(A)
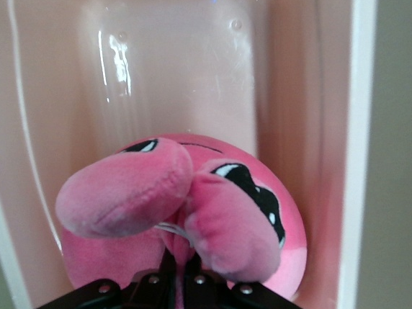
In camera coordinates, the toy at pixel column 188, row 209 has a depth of 0.114 m.
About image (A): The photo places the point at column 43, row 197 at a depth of 0.217 m.
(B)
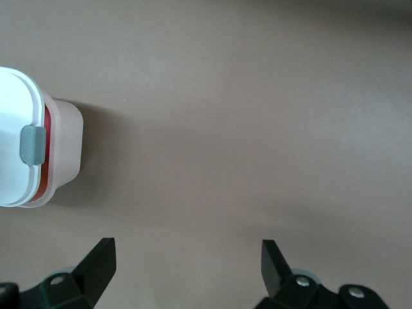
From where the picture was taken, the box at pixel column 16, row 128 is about 0.430 m away.
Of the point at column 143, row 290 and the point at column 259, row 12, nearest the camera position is the point at column 259, row 12.
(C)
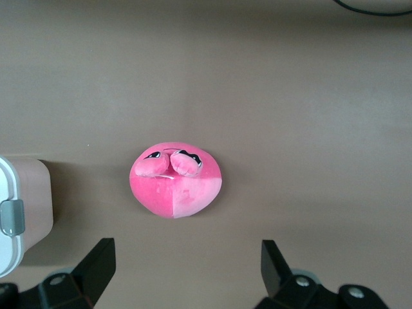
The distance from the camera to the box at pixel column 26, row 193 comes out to 0.478 m.
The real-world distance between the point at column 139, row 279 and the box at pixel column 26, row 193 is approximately 0.320 m.
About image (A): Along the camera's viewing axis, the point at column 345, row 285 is 0.179 m out.
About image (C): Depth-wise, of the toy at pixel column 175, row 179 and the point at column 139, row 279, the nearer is the toy at pixel column 175, row 179.
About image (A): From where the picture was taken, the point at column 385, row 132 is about 0.294 m away.
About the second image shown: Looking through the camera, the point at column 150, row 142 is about 0.599 m away.
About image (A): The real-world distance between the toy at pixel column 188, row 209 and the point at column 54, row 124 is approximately 0.184 m.
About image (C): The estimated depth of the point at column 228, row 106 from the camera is 0.576 m.
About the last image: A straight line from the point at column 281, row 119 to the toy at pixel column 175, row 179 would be 0.291 m long.
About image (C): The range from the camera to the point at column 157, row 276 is 0.602 m.
